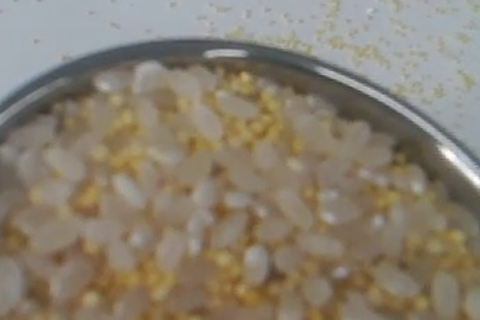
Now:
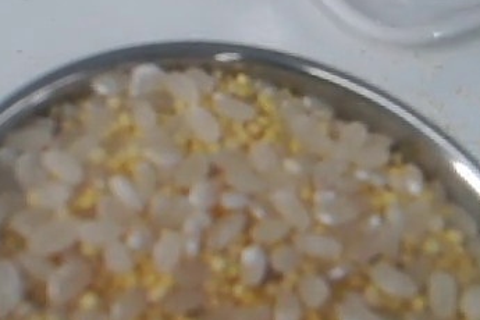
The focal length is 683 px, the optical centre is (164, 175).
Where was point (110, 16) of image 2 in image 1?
out of view
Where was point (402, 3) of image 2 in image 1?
out of view
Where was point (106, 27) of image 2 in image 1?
out of view
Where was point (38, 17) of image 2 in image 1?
out of view
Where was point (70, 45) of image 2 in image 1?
out of view
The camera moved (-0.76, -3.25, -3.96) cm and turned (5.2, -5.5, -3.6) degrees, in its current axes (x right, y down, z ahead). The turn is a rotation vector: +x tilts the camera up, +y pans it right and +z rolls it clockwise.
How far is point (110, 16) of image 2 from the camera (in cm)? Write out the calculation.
Match in image 1: out of view, so can't triangulate
Depth by eye: about 28.2 cm
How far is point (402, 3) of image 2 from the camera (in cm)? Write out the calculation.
Match in image 1: out of view, so can't triangulate
Depth by eye: about 31.4 cm
